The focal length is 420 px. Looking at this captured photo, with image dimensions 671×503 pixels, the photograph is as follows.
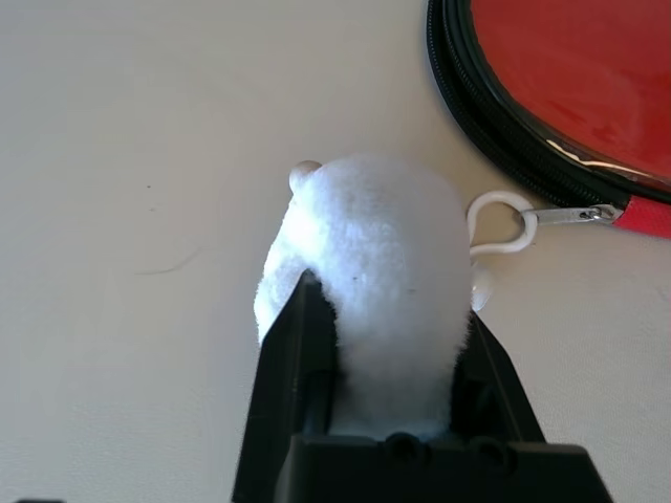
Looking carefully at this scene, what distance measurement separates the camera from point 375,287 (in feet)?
0.315

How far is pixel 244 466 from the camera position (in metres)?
0.068

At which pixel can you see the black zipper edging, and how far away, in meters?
[493, 135], 0.160 meters

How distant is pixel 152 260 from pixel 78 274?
0.108ft

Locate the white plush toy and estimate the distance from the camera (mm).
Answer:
(371, 253), 99 mm

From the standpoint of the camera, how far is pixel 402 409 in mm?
91

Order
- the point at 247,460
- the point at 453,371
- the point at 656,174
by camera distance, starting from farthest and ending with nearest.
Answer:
1. the point at 656,174
2. the point at 453,371
3. the point at 247,460

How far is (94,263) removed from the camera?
0.565 feet

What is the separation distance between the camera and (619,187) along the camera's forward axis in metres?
0.154

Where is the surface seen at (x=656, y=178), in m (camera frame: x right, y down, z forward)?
(0.118, -0.028, 0.150)

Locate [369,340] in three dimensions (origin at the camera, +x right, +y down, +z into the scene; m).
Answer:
(0.008, 0.019, 0.093)

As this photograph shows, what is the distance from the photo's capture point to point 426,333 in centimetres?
9.4

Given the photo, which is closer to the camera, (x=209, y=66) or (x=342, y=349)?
(x=342, y=349)

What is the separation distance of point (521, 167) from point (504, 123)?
19 mm

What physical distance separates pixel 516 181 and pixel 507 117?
0.081ft

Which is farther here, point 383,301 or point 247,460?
point 383,301

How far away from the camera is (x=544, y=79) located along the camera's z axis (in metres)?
0.167

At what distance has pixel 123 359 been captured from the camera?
6.53 inches
